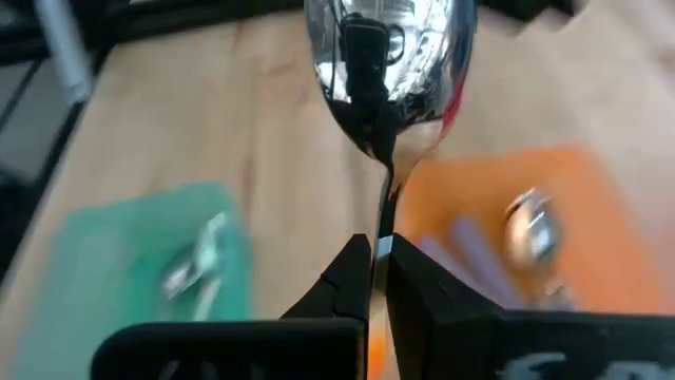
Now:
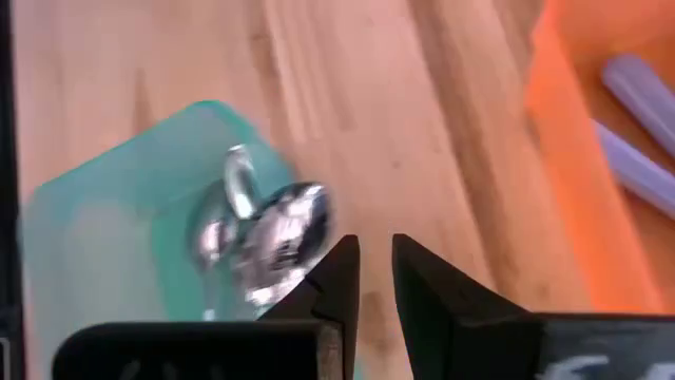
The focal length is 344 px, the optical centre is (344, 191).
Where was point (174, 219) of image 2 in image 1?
[151, 262]
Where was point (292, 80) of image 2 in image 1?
[266, 184]
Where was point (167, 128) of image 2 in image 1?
[169, 197]
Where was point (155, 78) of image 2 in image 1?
[173, 164]
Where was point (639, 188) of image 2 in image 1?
hidden
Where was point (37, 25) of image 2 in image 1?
[104, 114]
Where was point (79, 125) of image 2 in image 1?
[105, 183]
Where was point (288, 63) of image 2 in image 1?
[266, 173]
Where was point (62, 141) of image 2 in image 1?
[87, 192]
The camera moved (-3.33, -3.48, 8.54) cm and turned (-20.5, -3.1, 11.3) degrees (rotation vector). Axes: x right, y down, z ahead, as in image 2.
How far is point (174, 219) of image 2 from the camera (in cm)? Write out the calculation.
Match in image 1: (151, 262)
Lens distortion: small
Without the rotation = (151, 262) rotated by (20.5, 3.1, -11.3) degrees = (184, 171)
Shift in y = 171 − 219 = -48 px
Pixels from centre = 171 − 191 = -20 px
Depth = (focal length × move down − pixels from centre × move ahead) ÷ shift = (344 × (-3.48) − (-20) × 8.54) ÷ (-48) = (-1197.12 − (-170.8)) ÷ (-48) = -1026.32 ÷ (-48) = 21.4 cm
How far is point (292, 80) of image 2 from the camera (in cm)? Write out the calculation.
Match in image 1: (266, 184)
Lens distortion: small
Without the rotation = (266, 184) rotated by (20.5, 3.1, -11.3) degrees = (268, 71)
Shift in x = 268 − 292 = -24 px
Pixels from centre = 268 − 344 = -76 px
Depth = (focal length × move right − pixels from centre × move ahead) ÷ shift = (344 × (-3.33) − (-76) × 8.54) ÷ (-24) = (-1145.52 − (-649.04)) ÷ (-24) = -496.48 ÷ (-24) = 20.7 cm
